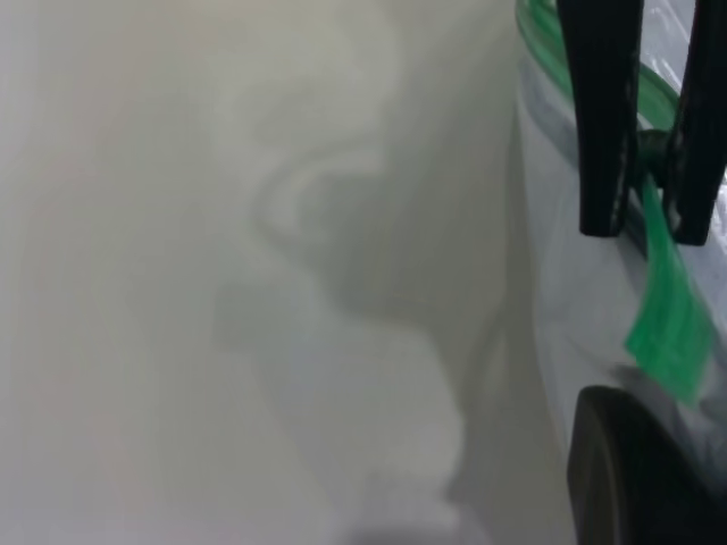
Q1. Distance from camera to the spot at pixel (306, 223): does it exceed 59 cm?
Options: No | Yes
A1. No

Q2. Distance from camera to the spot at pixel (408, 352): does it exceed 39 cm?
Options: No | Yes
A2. No

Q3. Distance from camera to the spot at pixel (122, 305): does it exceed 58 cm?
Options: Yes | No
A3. No

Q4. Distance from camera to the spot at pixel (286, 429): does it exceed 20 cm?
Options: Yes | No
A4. Yes

